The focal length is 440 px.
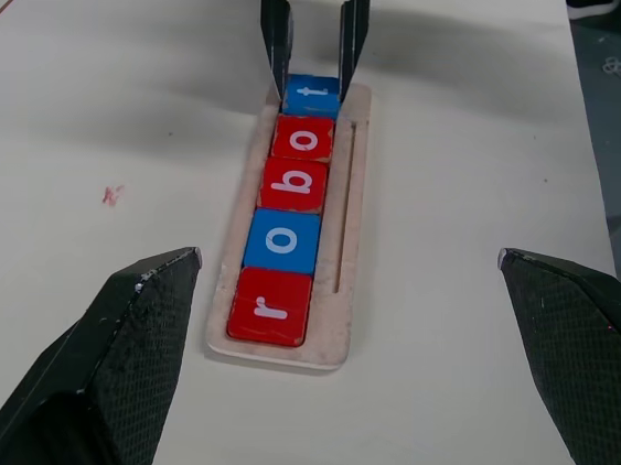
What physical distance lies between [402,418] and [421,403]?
10 millimetres

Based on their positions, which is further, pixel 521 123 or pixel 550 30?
pixel 550 30

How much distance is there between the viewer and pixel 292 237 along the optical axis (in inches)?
7.67

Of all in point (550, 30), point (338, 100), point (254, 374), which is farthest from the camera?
point (550, 30)

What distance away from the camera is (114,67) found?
0.247m

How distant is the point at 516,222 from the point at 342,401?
0.125m

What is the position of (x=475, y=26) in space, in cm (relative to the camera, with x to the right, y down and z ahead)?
(11.4, -14.2, 29.8)

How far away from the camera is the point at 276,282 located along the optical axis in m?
0.183

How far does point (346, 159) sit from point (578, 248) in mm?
122

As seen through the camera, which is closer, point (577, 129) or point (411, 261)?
point (411, 261)

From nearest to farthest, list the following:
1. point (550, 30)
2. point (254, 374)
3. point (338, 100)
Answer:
point (254, 374)
point (338, 100)
point (550, 30)

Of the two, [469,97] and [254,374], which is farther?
[469,97]

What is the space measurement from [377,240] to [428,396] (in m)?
0.072

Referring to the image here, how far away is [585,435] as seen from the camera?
2.87 inches

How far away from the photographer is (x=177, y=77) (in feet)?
0.817

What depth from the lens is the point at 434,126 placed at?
0.811 ft

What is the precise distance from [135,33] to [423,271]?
22.0 cm

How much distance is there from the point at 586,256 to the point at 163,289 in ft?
0.676

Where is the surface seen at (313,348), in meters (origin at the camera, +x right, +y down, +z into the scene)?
(0.001, 0.047, 0.175)

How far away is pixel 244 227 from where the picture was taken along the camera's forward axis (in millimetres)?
201

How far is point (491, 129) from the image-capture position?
0.818ft

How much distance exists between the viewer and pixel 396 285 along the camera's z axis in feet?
0.644

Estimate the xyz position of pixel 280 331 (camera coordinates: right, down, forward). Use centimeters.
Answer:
(-1.2, 3.9, 17.3)
